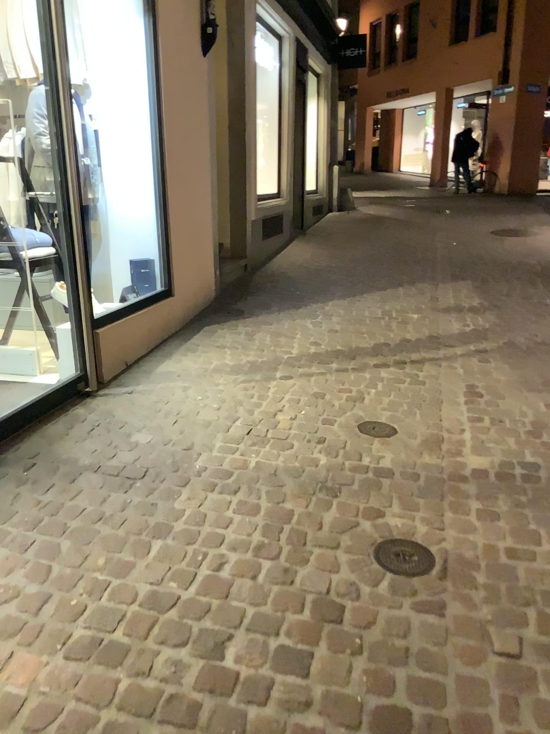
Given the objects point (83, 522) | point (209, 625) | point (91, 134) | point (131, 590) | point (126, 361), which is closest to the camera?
point (209, 625)

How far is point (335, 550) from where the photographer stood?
207 centimetres

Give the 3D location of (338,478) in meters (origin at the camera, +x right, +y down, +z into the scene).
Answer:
(0.27, 0.50, 2.52)

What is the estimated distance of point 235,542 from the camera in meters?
2.11

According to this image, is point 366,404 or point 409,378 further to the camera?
point 409,378

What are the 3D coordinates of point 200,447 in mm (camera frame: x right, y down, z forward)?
(-332, 400, 2744)

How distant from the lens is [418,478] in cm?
252

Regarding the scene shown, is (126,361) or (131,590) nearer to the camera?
(131,590)

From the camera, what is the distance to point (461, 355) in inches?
154

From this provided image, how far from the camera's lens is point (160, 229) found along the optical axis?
171 inches

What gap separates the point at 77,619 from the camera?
1743mm

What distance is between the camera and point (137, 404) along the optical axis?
10.5ft

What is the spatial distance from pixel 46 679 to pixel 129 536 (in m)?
0.60

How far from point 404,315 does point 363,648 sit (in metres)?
3.48

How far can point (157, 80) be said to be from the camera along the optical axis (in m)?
4.10

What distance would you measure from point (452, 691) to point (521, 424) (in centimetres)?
169

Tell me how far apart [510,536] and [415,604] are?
1.74ft

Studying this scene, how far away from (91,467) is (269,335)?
2103 mm

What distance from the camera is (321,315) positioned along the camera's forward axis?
489 cm

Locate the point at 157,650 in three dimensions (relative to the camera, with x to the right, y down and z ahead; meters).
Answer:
(-0.32, 0.80, 1.65)

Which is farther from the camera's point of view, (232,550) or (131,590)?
(232,550)

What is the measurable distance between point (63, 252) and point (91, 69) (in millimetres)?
1732

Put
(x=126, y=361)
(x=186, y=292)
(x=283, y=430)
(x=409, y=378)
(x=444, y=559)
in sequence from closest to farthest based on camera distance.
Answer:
1. (x=444, y=559)
2. (x=283, y=430)
3. (x=409, y=378)
4. (x=126, y=361)
5. (x=186, y=292)
